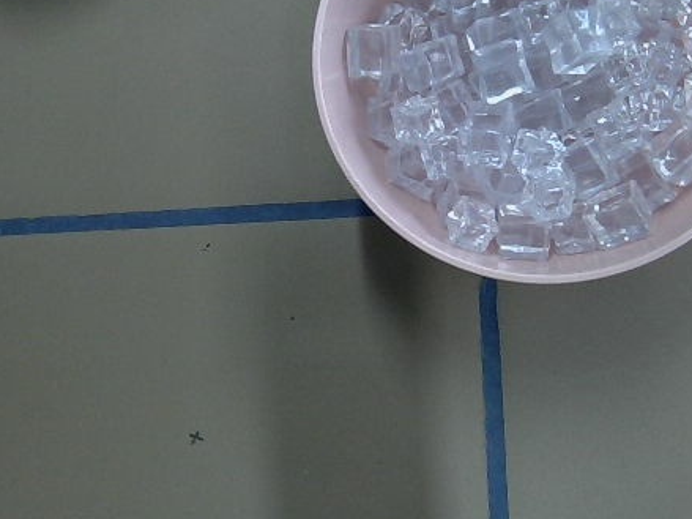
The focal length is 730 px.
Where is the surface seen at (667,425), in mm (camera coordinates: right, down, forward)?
(167, 86, 373)

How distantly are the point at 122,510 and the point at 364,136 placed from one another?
25.3 centimetres

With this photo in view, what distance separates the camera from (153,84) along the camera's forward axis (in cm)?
44.0

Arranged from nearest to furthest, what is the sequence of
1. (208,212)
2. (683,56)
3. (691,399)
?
(683,56) → (691,399) → (208,212)

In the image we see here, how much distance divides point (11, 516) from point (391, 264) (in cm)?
26.2

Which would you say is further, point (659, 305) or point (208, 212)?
point (208, 212)

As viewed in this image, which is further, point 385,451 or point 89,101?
point 89,101

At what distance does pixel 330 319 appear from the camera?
0.410 meters

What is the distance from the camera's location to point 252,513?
41.2 cm

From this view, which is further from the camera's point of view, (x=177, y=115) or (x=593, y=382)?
(x=177, y=115)

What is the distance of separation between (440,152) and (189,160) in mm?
162

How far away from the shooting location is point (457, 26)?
1.138 ft

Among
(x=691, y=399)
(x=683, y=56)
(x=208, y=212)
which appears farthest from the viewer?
(x=208, y=212)

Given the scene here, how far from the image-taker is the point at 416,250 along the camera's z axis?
404mm

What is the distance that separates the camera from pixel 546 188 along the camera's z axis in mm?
332

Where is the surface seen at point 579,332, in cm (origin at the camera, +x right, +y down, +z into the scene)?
(12.5, 3.9, 38.4)

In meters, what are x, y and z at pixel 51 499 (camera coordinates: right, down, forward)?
(-0.167, 0.136, 0.435)

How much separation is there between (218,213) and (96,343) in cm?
10.3

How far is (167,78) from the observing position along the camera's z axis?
43.8 centimetres

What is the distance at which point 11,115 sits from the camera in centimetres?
45.6

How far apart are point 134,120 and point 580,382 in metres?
0.296

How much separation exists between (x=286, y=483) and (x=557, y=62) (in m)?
0.263

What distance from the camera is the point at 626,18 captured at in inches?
12.81
